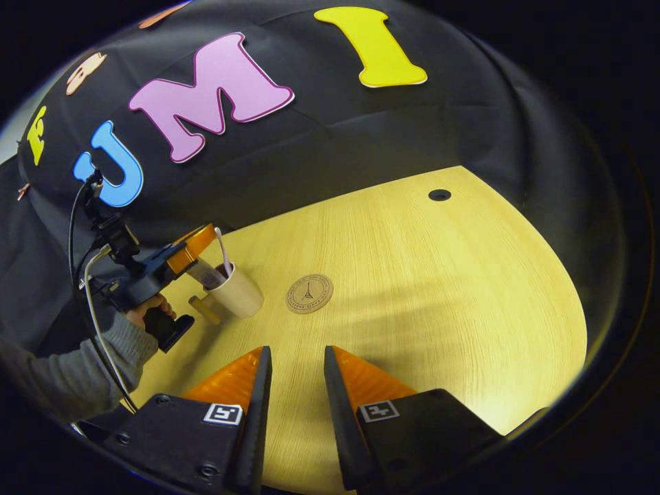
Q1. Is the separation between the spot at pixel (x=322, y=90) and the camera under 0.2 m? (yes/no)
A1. No

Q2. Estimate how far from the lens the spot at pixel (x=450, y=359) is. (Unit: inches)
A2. Around 8.0 in.

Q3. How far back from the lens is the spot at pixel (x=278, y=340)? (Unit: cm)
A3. It's about 31.6 cm away.

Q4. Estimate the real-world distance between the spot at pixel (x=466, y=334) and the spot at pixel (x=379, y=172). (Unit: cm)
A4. That's roughly 48.9 cm.

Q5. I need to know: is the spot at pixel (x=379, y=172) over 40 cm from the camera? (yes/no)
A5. Yes

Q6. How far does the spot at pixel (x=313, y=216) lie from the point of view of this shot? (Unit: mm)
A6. Approximately 600 mm.

